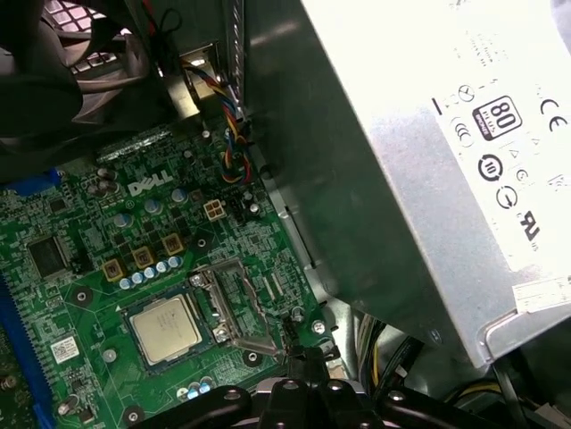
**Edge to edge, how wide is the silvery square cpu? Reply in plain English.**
Around 3 centimetres, I'd say.

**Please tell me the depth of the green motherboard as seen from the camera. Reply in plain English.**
It's 20 centimetres away.

